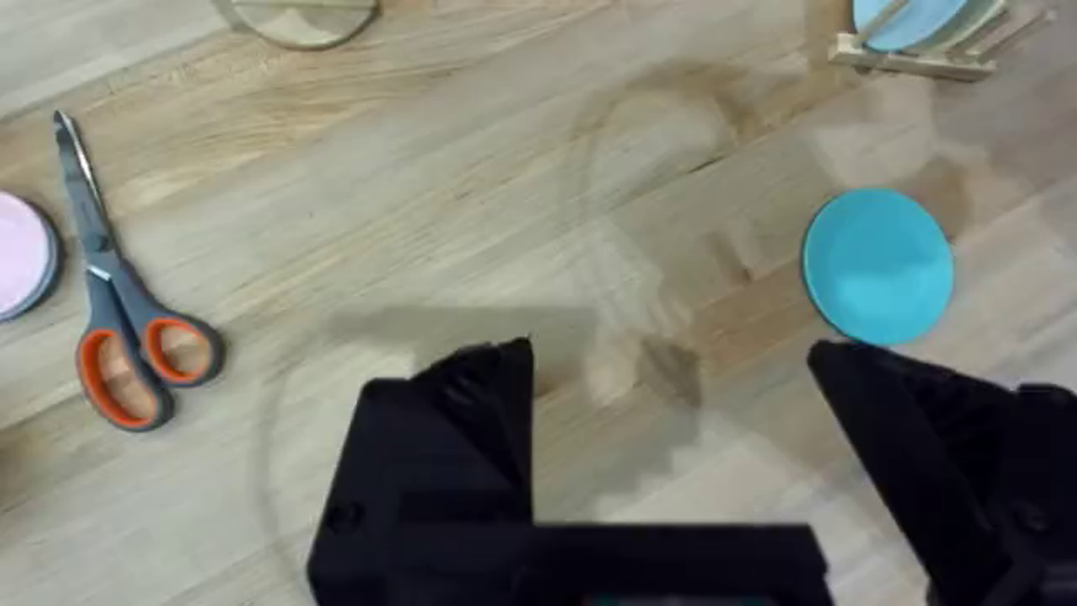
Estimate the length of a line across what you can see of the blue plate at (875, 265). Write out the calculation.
Actual size ≈ 11.6 cm
Edges: (801, 267), (953, 267)
Apparent size = 953 − 801 = 152 px
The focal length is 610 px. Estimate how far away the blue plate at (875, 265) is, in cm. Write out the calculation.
Depth = focal length × actual size ÷ apparent size = 610 × 11.6 ÷ 152 = 46.6 cm
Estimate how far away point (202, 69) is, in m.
0.410
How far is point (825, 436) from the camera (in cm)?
43.1
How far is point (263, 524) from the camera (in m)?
0.381
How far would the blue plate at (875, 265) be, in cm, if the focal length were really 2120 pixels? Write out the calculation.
Depth = focal length × actual size ÷ apparent size = 2120 × 11.6 ÷ 152 = 161.8 cm
